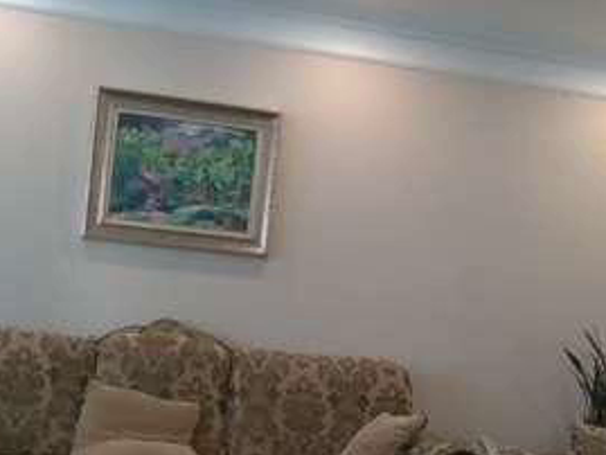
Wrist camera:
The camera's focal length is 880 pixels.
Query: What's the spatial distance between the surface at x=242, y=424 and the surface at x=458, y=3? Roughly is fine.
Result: 7 feet
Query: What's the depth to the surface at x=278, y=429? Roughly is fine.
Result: 12 feet
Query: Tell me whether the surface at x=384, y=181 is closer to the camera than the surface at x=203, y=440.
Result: No
